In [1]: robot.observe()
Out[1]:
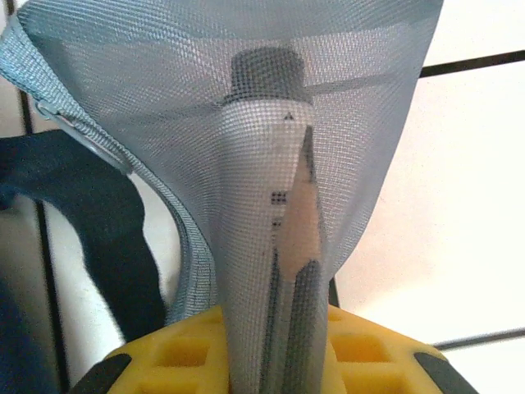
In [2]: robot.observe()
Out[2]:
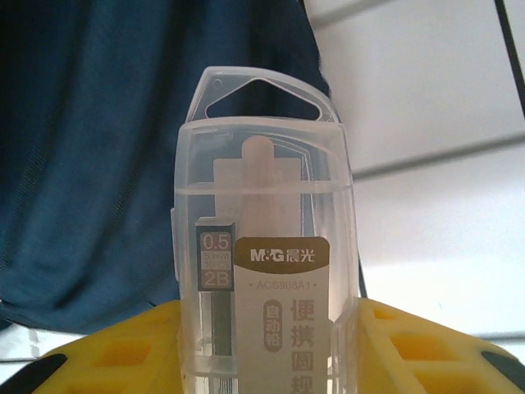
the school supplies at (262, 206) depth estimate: 8.5 centimeters
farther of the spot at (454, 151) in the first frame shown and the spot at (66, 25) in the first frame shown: The spot at (454, 151) in the first frame shown
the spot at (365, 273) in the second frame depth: 19.2 centimeters
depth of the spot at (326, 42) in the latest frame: 20.1 centimeters
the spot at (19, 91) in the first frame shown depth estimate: 11.8 centimeters
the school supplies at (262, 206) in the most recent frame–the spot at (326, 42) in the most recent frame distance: 15.8 centimeters
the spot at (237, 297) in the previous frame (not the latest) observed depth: 5.9 centimeters
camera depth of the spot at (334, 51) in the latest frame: 19.9 centimeters
